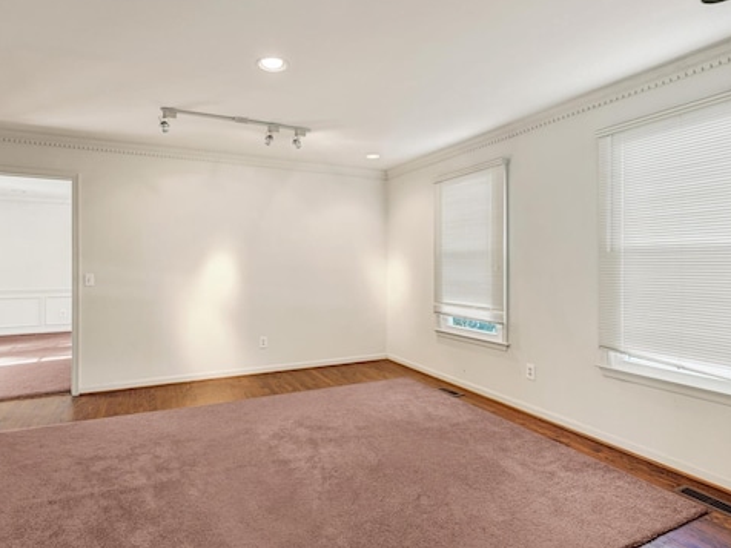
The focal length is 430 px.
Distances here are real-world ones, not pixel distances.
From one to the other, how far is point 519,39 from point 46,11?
95.1 inches

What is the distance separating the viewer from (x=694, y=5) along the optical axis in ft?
7.07

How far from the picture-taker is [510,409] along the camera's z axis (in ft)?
12.8

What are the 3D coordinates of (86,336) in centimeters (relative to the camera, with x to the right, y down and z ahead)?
(-271, 61, 395)

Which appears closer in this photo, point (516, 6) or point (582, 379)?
point (516, 6)

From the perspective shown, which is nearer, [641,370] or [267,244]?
[641,370]

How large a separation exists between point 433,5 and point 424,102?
1260 millimetres

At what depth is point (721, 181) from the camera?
2.59 m

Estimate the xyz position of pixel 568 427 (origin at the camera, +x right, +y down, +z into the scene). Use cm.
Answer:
(154, 117, 345)

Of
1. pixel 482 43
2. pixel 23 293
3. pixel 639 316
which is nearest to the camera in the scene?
pixel 482 43

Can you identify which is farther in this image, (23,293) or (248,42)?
(23,293)

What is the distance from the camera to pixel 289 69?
2656 millimetres

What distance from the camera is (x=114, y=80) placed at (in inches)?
106

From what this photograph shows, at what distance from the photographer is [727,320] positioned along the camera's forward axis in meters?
2.57

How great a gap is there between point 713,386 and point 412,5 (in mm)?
2686

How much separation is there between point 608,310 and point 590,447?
96 centimetres

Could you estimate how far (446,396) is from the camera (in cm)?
414

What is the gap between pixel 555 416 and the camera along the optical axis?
3.56 m

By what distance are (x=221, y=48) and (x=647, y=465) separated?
3608 mm

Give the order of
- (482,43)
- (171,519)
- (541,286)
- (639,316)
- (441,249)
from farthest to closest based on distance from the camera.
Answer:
(441,249) > (541,286) > (639,316) > (482,43) > (171,519)

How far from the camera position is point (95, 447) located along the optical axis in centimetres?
282

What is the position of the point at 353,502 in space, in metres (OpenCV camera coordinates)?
(-0.07, 1.19, 2.26)

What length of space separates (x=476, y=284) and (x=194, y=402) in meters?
2.91
